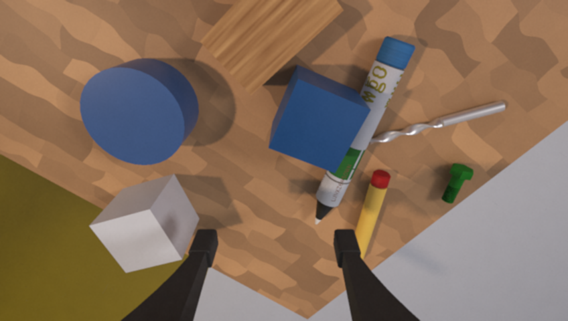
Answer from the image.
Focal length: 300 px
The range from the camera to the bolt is 196 mm.
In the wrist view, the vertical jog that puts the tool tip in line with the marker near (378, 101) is 62 mm up.
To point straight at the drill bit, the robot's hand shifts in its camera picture up.
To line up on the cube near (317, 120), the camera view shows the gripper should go up.
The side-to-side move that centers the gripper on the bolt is 116 mm to the right.
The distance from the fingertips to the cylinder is 97 mm.
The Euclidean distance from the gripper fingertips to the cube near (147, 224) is 78 mm.
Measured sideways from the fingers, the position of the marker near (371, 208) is 63 mm to the right.
